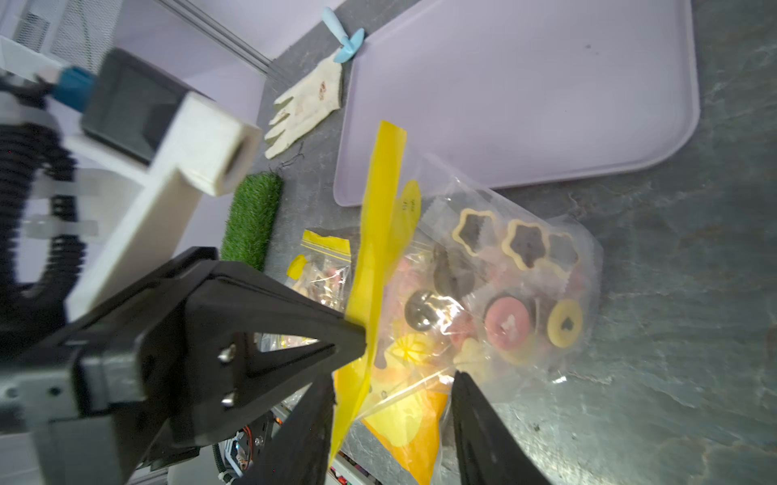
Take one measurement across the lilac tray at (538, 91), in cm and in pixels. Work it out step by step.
True size ≈ 39.4 cm
Edges: (345, 108), (695, 65)
Apparent size = √((695 - 345)² + (108 - 65)²) = 353 px
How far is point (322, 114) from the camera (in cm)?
49.9
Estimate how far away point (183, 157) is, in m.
0.08
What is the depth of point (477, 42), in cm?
31.6
